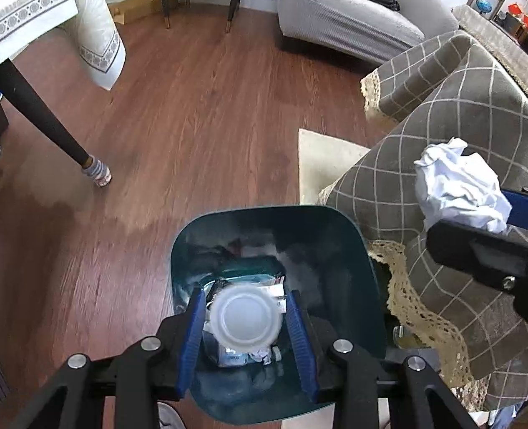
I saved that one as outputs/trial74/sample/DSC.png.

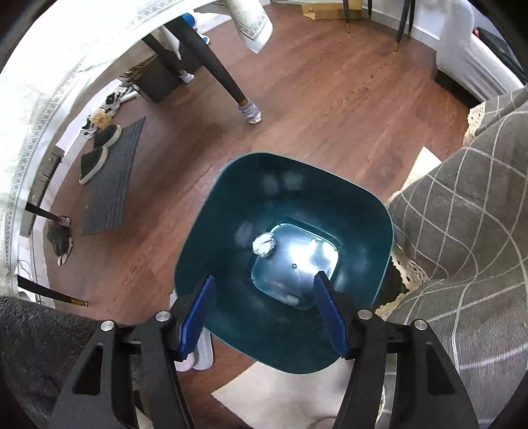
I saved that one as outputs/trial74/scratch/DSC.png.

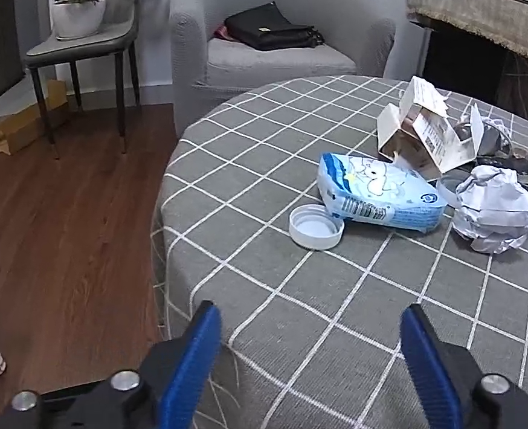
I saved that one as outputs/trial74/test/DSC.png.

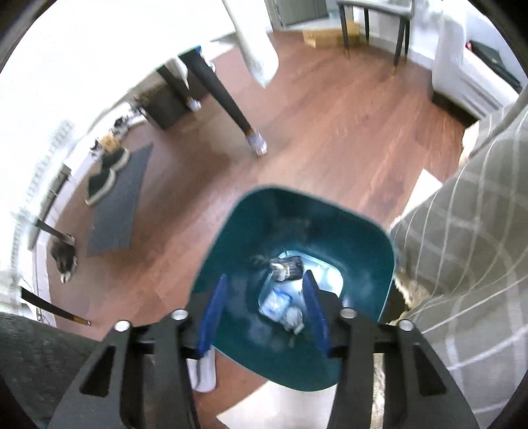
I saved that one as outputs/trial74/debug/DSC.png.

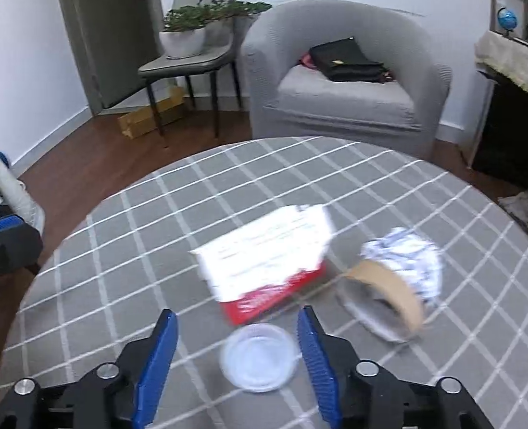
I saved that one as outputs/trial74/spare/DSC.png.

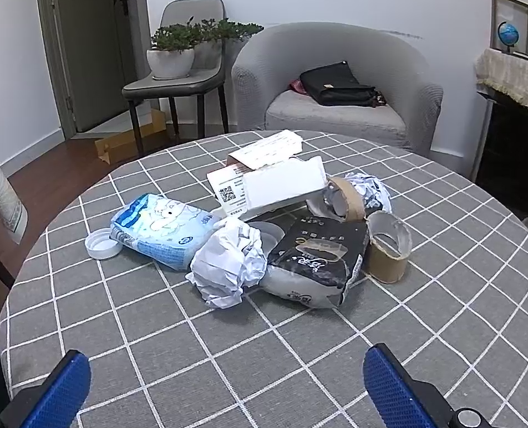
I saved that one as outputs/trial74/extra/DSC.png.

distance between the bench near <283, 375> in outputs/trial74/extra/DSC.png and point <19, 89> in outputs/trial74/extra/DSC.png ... 238.7 centimetres.
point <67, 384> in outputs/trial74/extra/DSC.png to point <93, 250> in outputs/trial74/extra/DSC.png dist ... 17.7 centimetres.
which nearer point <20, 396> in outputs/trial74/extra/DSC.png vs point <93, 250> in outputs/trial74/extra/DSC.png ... Point <20, 396> in outputs/trial74/extra/DSC.png.
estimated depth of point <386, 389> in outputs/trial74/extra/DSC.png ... 8.6 centimetres.
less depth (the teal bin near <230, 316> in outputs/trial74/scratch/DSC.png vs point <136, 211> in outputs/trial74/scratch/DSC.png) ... The teal bin near <230, 316> in outputs/trial74/scratch/DSC.png.
